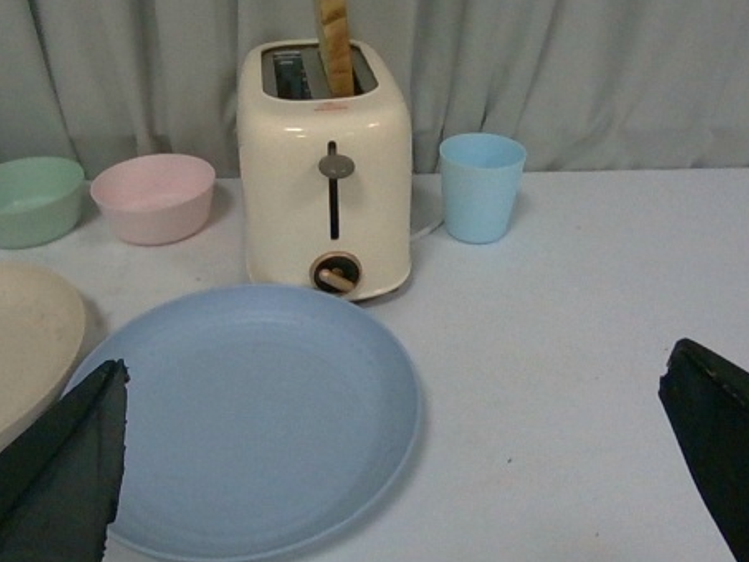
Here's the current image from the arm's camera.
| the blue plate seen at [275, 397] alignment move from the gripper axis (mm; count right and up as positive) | -35, -254 |
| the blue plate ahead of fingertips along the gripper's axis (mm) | 243 |
